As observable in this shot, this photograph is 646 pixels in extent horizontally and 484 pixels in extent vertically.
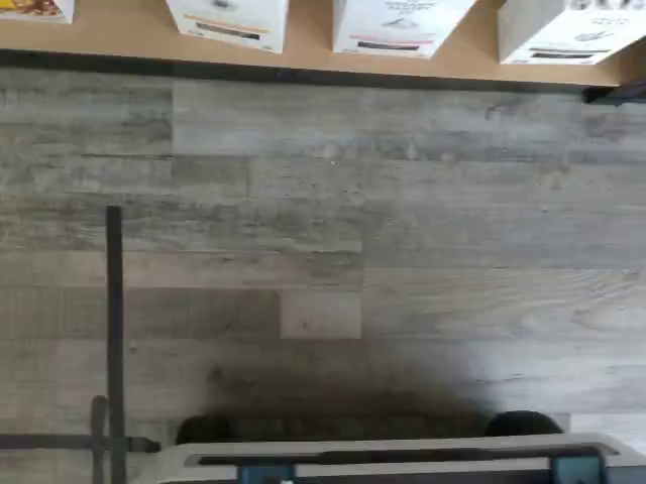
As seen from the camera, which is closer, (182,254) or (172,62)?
(172,62)

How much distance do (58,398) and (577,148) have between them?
75.2cm

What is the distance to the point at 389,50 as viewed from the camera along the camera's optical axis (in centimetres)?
70.7

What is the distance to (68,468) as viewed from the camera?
2.518 ft

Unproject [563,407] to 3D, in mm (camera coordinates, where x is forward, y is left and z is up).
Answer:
(826, -313, -209)

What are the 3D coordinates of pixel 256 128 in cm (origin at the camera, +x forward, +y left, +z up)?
(79.2, 9.7, 16.2)

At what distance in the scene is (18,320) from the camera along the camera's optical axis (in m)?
0.76

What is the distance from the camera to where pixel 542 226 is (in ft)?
2.71

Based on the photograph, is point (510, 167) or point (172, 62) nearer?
point (172, 62)

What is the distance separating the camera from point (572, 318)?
0.83 meters

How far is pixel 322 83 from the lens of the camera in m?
0.79

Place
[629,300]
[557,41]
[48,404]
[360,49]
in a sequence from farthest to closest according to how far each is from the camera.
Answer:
1. [629,300]
2. [48,404]
3. [360,49]
4. [557,41]

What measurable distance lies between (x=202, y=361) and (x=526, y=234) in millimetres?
461

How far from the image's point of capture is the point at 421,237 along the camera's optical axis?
31.81 inches

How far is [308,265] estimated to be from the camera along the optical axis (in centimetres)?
79.5

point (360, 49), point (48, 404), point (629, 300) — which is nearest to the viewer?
point (360, 49)

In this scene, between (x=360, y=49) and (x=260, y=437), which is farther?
(x=260, y=437)

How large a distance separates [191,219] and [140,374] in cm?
20.7

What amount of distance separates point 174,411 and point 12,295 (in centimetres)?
24.7

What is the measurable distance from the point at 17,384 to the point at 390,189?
0.53 metres

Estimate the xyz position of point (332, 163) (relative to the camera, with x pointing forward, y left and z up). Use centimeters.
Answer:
(80.0, -0.1, 11.8)

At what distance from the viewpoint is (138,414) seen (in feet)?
2.54

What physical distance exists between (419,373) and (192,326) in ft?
0.99
